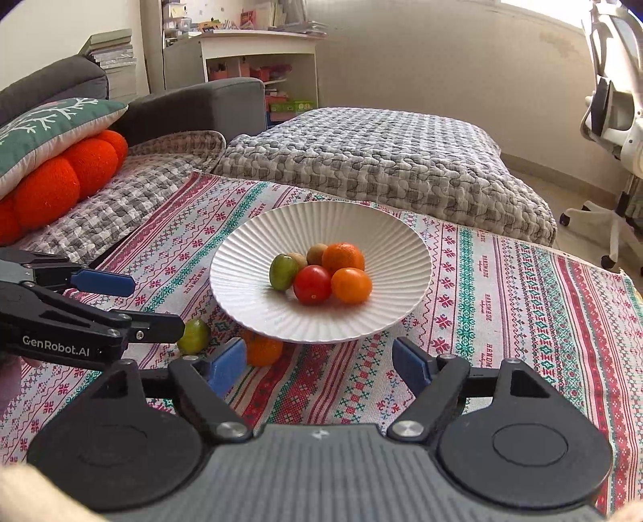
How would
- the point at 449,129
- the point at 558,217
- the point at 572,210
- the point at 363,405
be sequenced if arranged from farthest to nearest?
the point at 558,217 → the point at 572,210 → the point at 449,129 → the point at 363,405

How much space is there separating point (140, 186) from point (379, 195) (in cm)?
40.5

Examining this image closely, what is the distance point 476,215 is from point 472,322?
20.4 cm

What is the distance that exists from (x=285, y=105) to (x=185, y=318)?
179.2cm

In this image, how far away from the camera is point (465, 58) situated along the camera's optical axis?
1.251 metres

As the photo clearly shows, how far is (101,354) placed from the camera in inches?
4.37

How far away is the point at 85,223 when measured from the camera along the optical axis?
36.1 centimetres

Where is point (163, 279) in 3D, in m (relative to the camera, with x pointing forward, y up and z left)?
(0.324, -0.008, 0.185)

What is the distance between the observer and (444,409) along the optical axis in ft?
0.206

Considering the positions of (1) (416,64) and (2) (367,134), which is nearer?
(2) (367,134)

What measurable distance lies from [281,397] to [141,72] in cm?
147.1

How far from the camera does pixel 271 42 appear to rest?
115.1cm

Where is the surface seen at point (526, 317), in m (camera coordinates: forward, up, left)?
(0.259, -0.048, -0.221)

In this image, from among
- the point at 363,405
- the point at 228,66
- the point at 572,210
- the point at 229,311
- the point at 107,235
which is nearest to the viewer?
the point at 363,405

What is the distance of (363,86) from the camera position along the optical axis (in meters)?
1.625

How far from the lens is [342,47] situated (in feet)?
4.905

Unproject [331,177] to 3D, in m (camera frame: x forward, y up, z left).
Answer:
(0.447, 0.148, -0.020)

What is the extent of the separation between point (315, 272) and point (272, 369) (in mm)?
94

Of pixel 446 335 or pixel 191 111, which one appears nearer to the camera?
pixel 446 335

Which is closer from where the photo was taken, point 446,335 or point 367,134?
point 446,335

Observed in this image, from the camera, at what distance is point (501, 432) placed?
1.90 inches

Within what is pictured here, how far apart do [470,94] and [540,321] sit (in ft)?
5.651

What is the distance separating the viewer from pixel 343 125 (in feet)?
1.982
